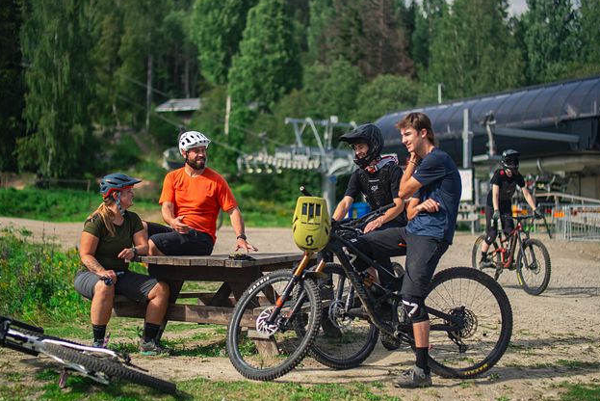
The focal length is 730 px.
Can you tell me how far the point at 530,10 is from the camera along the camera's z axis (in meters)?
67.2

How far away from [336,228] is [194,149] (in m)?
1.93

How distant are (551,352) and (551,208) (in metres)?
17.3

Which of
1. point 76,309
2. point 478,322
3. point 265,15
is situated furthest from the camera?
point 265,15

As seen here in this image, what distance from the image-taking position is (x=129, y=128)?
2841 inches

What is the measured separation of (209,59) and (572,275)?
65.7 metres

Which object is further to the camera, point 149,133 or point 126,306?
point 149,133

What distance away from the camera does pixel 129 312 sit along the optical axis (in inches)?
265

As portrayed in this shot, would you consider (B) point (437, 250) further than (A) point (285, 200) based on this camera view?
No

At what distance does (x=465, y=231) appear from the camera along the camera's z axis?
28.0m

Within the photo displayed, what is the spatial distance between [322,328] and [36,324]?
3629 mm

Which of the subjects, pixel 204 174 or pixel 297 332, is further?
pixel 204 174

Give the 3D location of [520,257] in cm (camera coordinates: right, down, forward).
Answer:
(347, 90, 1156)

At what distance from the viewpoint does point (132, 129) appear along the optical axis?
72.2 m

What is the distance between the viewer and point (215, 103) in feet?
224

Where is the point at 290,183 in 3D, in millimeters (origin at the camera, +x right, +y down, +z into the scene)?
(-733, -1282, 55680)

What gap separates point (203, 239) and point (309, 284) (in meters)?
2.00

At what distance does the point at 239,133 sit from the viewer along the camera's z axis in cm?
6339

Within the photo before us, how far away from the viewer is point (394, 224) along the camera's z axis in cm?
676

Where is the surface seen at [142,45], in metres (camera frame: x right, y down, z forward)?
(-15.67, -15.34, 72.54)

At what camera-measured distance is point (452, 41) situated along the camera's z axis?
205 ft

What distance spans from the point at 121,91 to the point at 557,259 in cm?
6099

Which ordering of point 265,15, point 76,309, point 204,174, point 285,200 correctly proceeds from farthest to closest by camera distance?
point 265,15 > point 285,200 > point 76,309 > point 204,174
